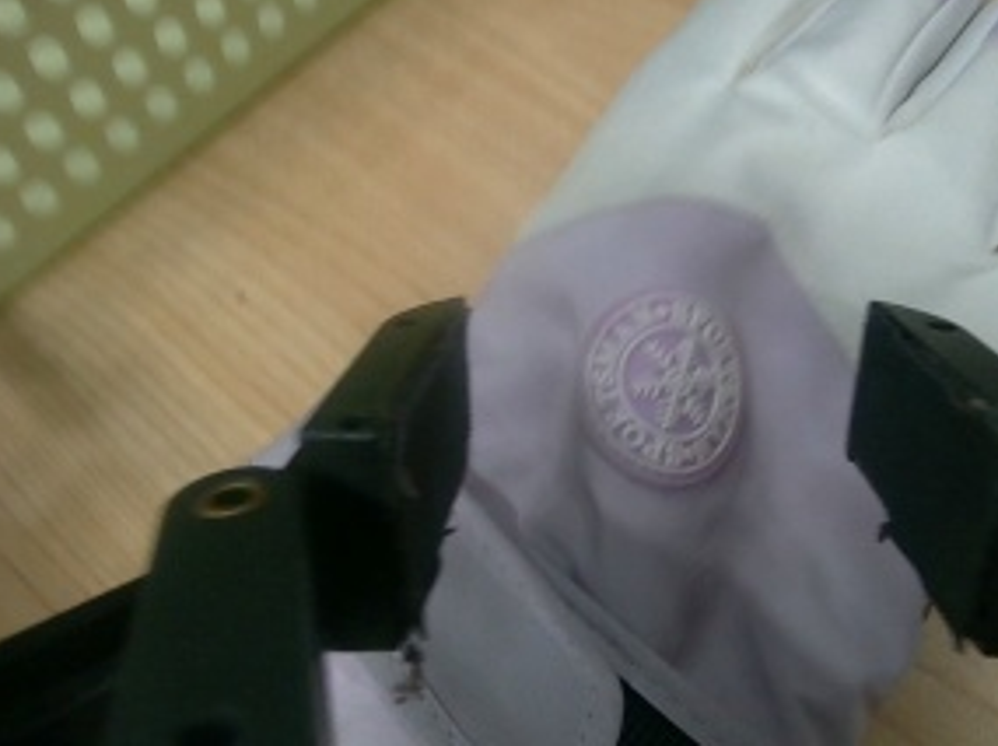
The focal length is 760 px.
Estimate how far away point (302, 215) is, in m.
0.237
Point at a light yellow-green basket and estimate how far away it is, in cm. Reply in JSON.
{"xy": [71, 29], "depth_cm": 20.3}
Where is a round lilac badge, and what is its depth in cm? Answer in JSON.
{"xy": [663, 365], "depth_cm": 11.8}
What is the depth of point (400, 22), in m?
0.272
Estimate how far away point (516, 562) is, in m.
0.111
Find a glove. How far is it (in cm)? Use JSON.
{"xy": [821, 169], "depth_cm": 13.8}
